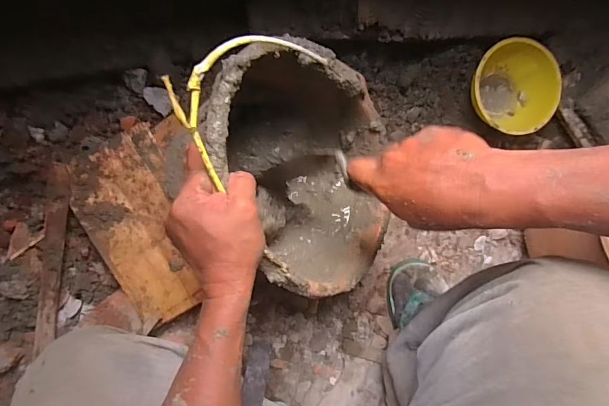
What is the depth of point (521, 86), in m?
0.611
